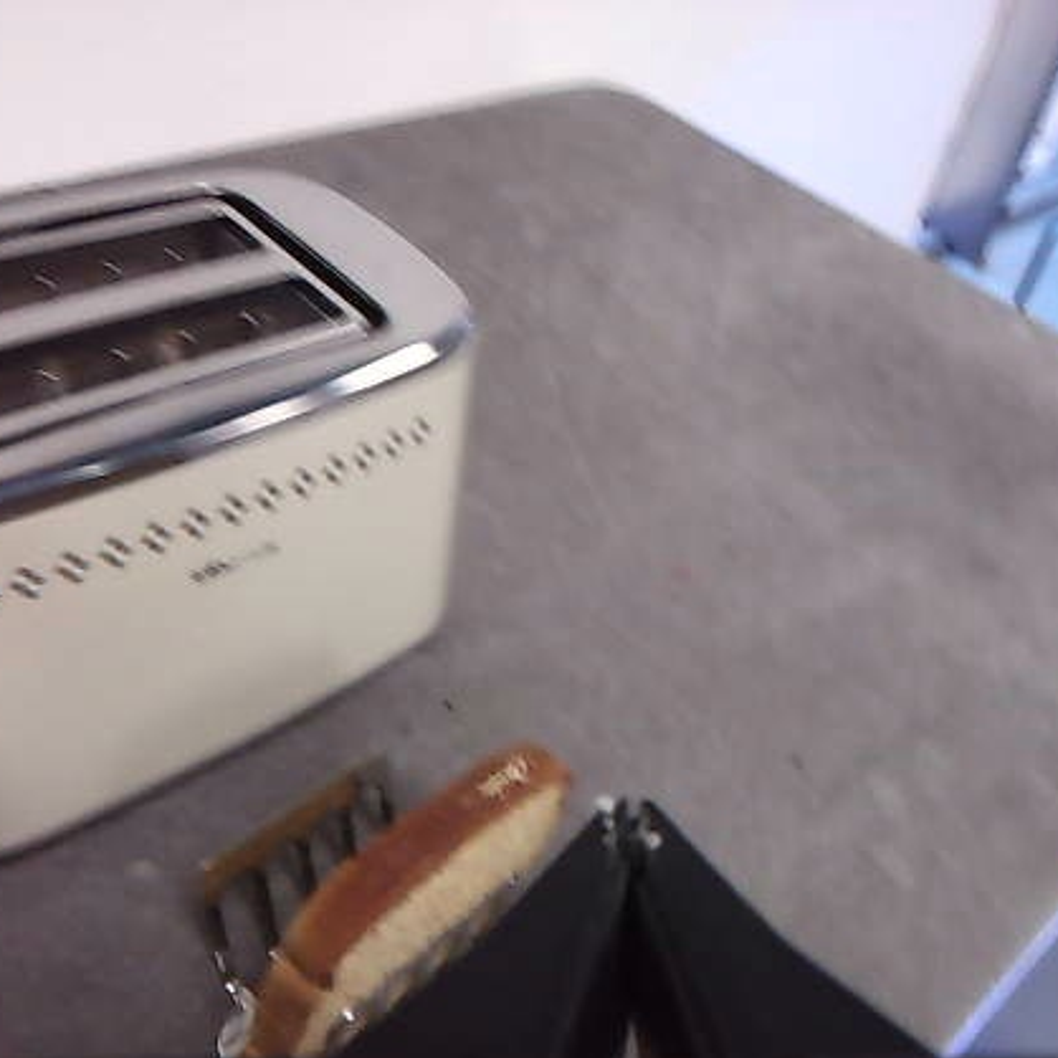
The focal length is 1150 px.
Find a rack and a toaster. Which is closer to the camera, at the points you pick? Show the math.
Rack: at (282, 859), depth ≈ 46.1 cm
Toaster: at (115, 484), depth ≈ 34.8 cm
Depths: 34.8 < 46.1
Closer to the camera: toaster
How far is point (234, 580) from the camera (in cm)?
40.8
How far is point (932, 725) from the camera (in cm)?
57.9
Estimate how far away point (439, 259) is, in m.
0.820
